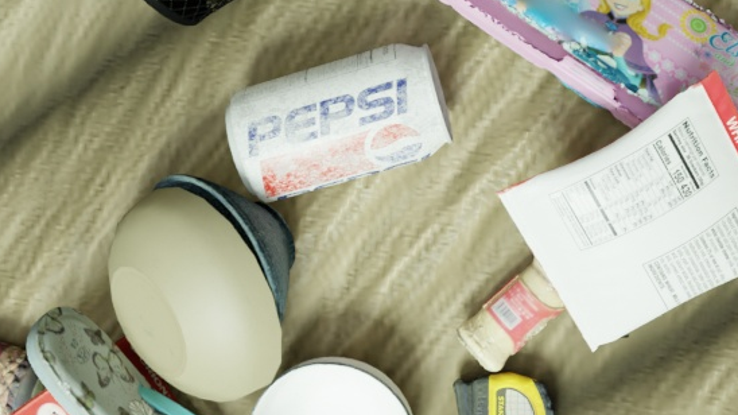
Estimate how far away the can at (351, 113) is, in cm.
81.4
